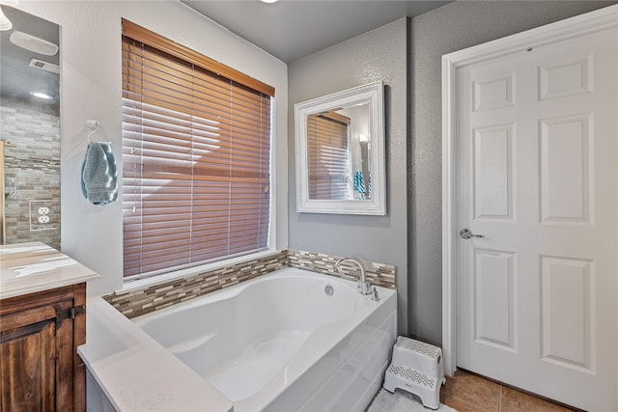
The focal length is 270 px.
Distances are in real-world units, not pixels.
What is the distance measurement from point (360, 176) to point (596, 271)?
1.44m

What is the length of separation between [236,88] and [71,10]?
100 centimetres

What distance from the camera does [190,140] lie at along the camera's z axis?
1.85 meters

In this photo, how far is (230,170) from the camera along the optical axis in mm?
2109

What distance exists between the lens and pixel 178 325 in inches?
61.9

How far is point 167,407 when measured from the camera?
0.74 metres

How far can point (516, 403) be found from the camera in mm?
1568

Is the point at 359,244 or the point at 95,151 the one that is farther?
the point at 359,244

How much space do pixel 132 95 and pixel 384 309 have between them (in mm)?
2010

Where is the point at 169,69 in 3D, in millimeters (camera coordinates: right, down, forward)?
(-892, -871, 1729)

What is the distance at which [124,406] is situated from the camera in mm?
735

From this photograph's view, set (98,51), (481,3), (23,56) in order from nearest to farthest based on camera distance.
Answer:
(23,56)
(98,51)
(481,3)

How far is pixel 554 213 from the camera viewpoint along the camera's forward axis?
1.55 meters

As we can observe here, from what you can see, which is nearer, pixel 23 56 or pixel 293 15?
pixel 23 56

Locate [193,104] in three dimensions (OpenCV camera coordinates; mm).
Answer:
(-792, -696, 1857)

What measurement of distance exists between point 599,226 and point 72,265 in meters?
2.47

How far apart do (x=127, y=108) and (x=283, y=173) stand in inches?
50.3

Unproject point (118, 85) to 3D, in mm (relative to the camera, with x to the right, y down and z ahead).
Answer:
(-1041, -659, 1477)

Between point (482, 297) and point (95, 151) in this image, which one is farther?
point (482, 297)

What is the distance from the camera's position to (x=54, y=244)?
1261 millimetres

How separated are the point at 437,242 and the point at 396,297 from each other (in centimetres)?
48

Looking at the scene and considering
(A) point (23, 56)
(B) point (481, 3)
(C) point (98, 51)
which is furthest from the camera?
(B) point (481, 3)

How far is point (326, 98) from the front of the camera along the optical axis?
2230 millimetres
